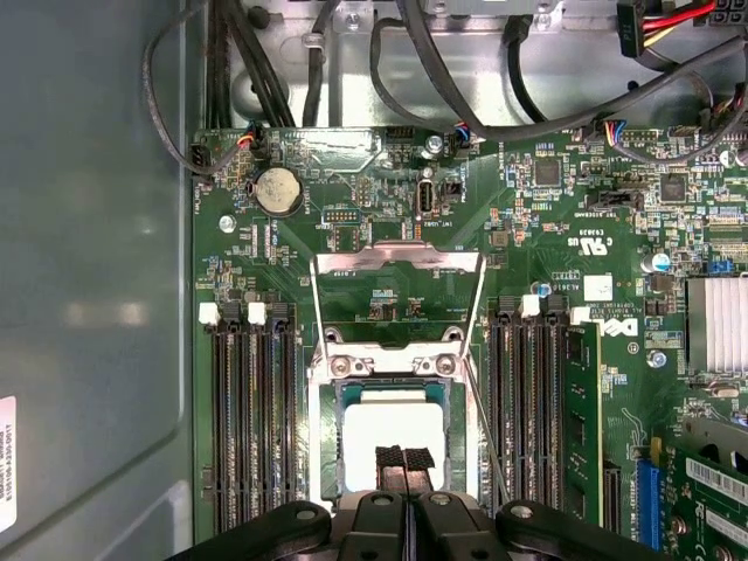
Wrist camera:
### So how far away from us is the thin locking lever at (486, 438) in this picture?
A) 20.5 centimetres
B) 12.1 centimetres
A)

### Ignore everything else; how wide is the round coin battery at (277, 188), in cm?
2.0 centimetres

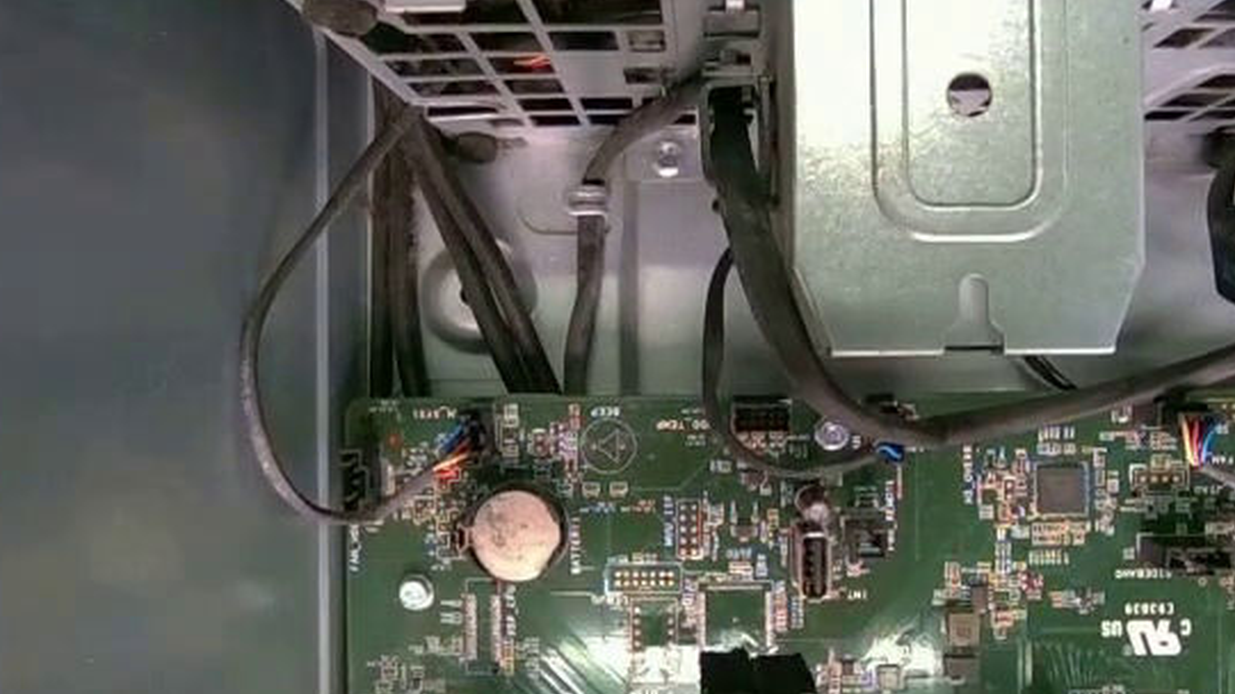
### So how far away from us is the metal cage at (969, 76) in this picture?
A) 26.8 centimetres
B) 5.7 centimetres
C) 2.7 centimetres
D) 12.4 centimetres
D)

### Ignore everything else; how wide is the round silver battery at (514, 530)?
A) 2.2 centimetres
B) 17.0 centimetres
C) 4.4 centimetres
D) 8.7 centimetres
A)

